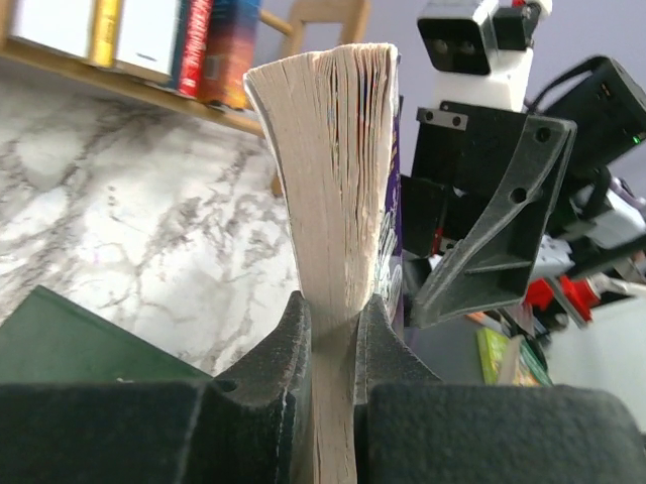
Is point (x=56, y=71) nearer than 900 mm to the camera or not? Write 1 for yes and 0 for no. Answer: 1
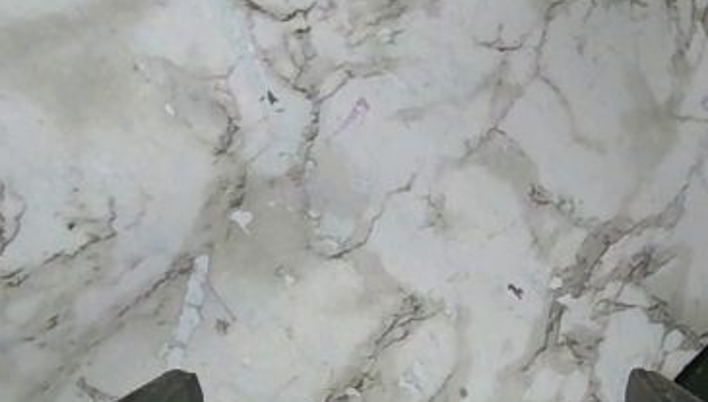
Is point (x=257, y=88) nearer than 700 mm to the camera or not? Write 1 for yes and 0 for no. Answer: 1
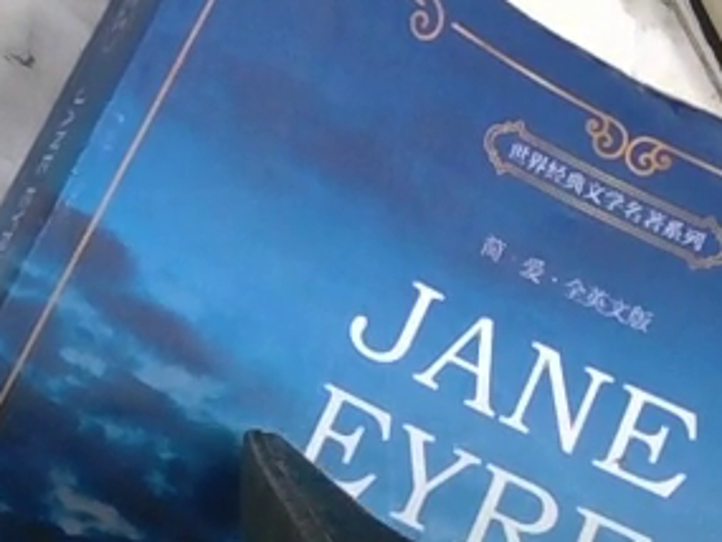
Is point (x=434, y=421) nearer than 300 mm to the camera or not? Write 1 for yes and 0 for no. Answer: 1
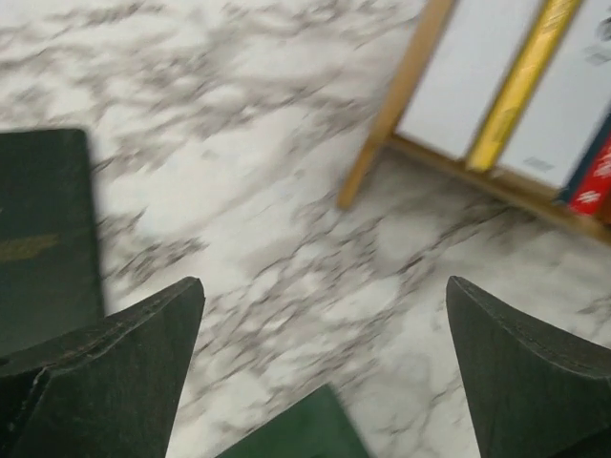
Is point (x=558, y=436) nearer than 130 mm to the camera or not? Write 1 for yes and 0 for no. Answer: 1
